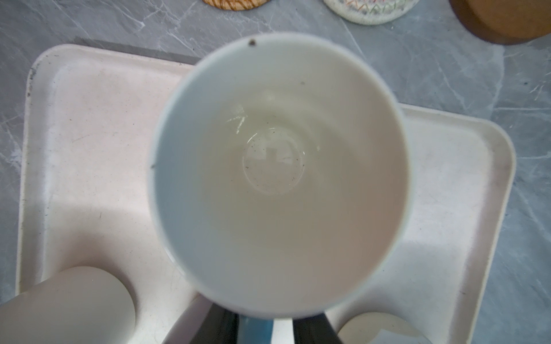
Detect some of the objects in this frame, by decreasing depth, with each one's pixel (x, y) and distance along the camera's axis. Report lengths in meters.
1. white tray: [91, 114]; 0.160 m
2. white round object: [373, 328]; 0.150 m
3. white round object: [80, 305]; 0.136 m

